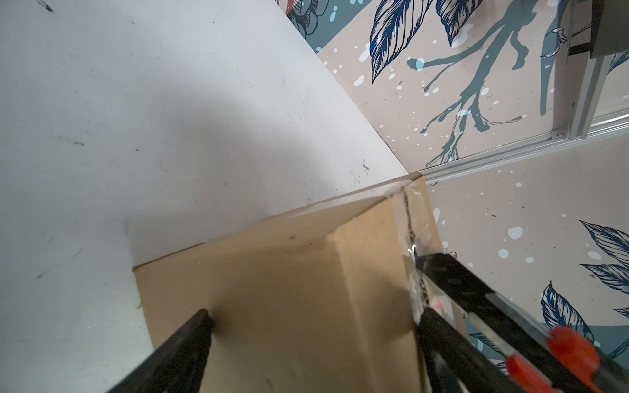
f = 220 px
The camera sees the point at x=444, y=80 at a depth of 514 mm.
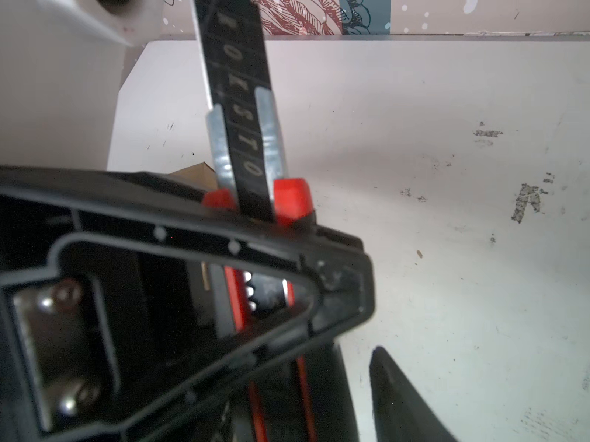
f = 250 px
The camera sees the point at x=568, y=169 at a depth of 259 mm.
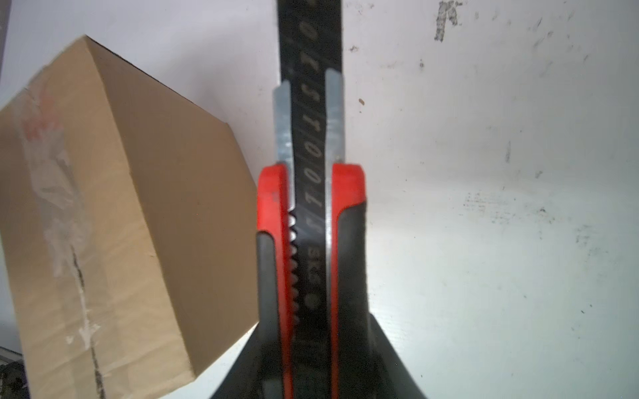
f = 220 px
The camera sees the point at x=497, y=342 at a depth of 226 mm.
